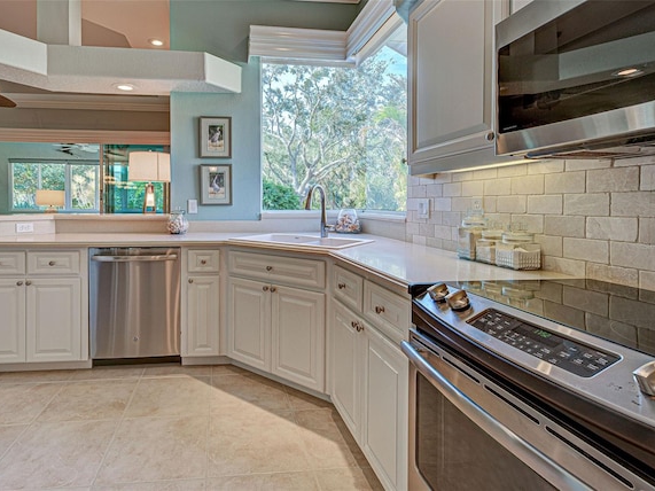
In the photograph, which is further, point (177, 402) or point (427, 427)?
point (177, 402)

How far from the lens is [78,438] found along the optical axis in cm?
213

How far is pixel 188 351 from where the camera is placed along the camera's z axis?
3.10 metres

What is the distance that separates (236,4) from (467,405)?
3.54m

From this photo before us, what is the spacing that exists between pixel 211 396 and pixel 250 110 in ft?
7.23

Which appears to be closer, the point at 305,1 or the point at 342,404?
the point at 342,404

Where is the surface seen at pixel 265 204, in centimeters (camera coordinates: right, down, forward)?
(-52, -34, 369)

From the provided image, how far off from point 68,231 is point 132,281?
998 mm

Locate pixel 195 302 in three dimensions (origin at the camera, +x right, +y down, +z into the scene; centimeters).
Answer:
(-93, 40, 308)

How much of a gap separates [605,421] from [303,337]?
2005mm

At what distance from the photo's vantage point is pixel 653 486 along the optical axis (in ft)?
1.89

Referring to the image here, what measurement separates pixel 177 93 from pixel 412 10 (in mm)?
2136

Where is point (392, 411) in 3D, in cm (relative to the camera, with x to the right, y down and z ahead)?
(23, 59, 158)

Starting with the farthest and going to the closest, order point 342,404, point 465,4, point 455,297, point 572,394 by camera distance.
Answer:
point 342,404
point 465,4
point 455,297
point 572,394

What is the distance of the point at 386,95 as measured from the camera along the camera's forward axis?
310cm

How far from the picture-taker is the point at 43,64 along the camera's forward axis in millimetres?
2983

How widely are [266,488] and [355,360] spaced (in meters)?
0.63

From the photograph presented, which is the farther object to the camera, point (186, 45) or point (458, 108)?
point (186, 45)

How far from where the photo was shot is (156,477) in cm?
184

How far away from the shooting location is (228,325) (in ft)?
10.0

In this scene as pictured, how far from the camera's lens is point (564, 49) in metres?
1.03

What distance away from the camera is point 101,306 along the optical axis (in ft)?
9.85

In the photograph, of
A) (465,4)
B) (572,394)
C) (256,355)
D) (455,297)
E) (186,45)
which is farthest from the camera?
(186,45)
